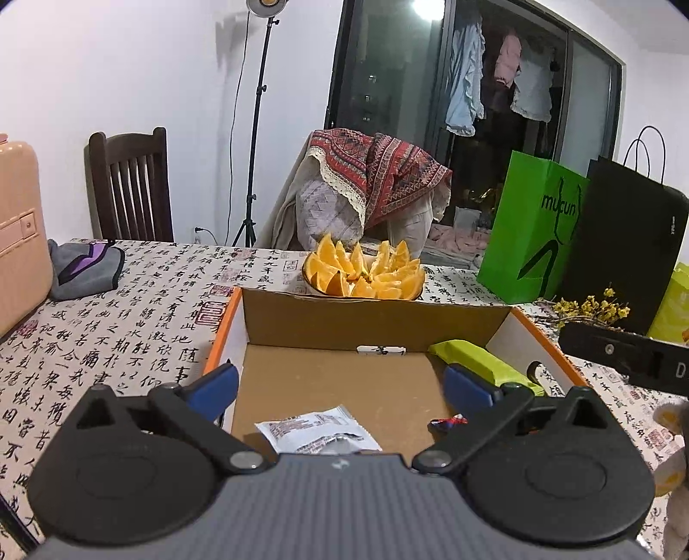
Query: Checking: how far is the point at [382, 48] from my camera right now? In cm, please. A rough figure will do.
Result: 156 cm
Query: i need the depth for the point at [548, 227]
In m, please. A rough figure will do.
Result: 0.49 m
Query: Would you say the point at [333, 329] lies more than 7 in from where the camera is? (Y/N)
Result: Y
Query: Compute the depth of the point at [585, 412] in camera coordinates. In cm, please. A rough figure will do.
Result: 7 cm
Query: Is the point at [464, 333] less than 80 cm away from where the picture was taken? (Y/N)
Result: Y
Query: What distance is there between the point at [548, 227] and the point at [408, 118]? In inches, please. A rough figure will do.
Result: 64 in
